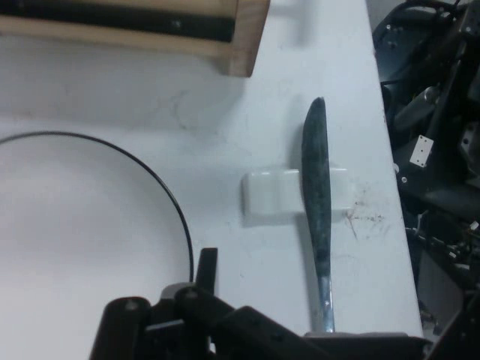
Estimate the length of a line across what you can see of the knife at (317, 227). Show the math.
Physical size ≈ 13.7 cm
Edges: (313, 101), (320, 306)
Size in the image = sqrt((320 - 313)^2 + (306 - 101)^2) = 205 px
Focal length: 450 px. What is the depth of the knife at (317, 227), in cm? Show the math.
Depth = focal length * physical size / size in the image = 450 * 13.7 / 205 = 30.1 cm
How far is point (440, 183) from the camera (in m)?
0.627
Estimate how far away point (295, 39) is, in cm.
34.0
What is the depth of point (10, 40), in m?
0.324
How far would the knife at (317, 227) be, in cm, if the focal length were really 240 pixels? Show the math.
Depth = focal length * physical size / size in the image = 240 * 13.7 / 205 = 16.0 cm
